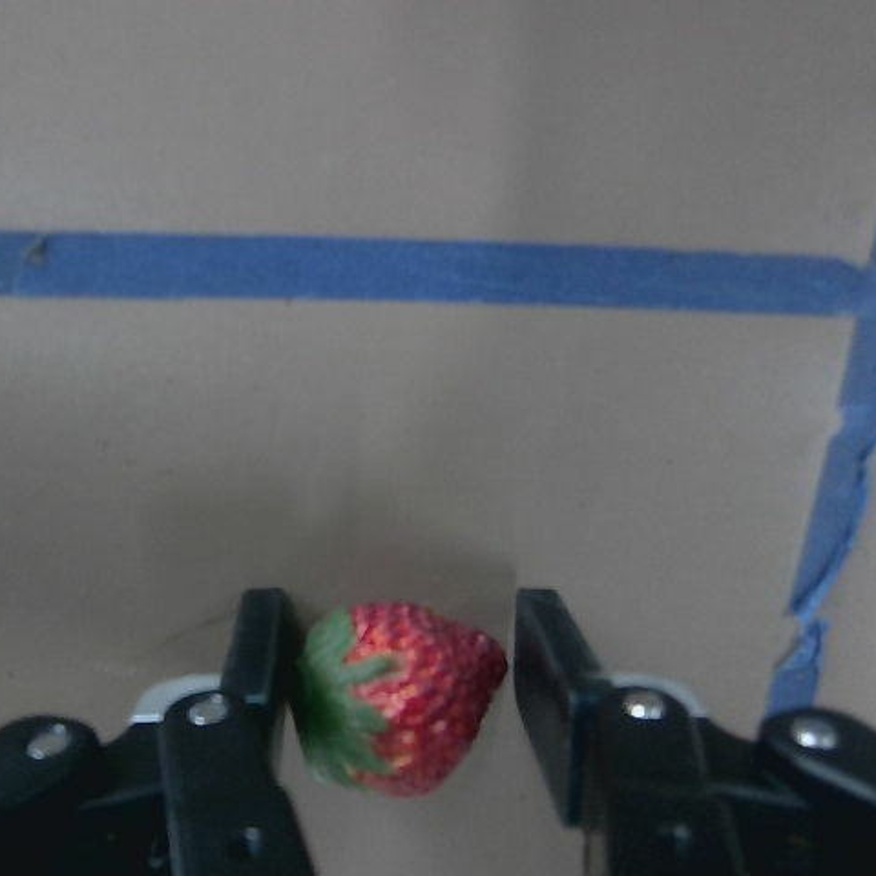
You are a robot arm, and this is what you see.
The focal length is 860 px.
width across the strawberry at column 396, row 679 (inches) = 1
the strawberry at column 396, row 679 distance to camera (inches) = 5
